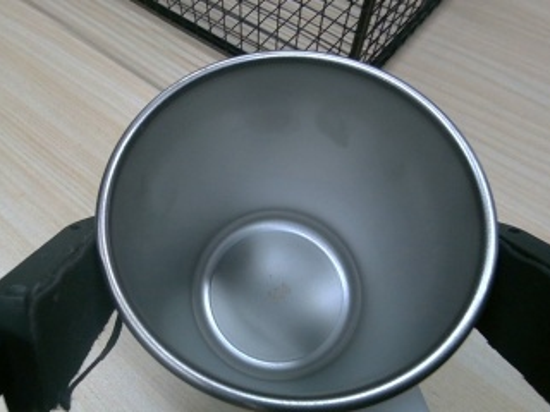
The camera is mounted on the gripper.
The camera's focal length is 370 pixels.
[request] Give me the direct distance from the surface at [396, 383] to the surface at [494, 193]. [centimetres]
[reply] 17.7
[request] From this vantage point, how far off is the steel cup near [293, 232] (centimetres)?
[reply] 12.7
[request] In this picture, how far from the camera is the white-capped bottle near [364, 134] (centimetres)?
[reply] White-capped bottle not visible
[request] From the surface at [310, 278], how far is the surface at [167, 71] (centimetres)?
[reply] 18.3
